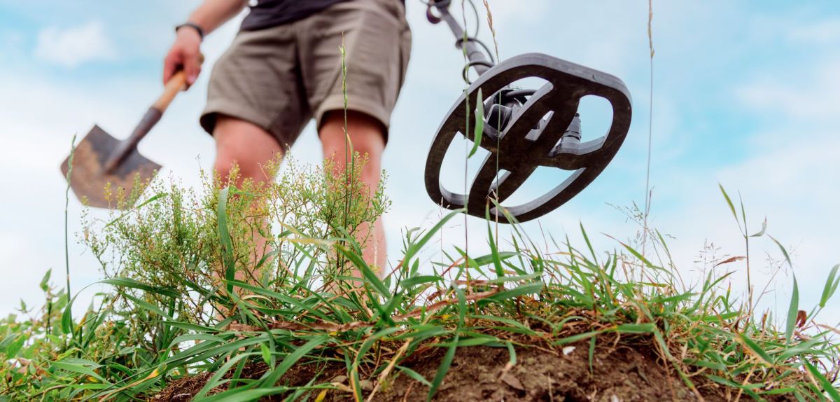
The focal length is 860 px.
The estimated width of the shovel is 0.19 m.
